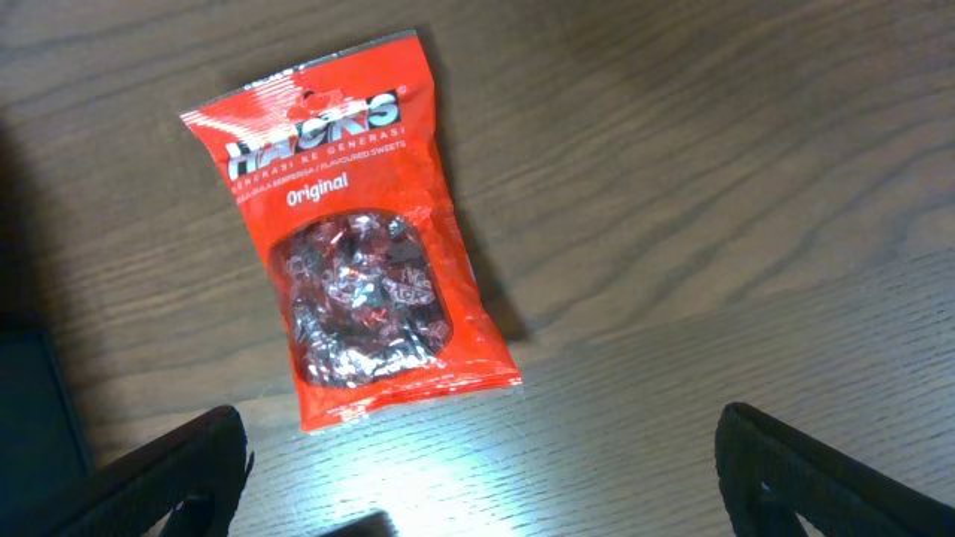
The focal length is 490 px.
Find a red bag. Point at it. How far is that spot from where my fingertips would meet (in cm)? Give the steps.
Where the fingertips would meet: at (471, 443), depth ≈ 9.5 cm
Red bag: at (317, 136), depth ≈ 22.2 cm
Forward = object depth - fingertip depth = 22.2 - 9.5 = 12.7 cm
Right of the fingertips ≈ -7.1 cm
Down from the fingertips ≈ -9.4 cm
Straight-line distance = √(forward² + right² + down²) = √(12.7² + (-7.1)² + (-9.4)²) = 17.3 cm
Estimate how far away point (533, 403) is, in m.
0.240
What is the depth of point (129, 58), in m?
0.253
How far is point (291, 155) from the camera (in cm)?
22.2
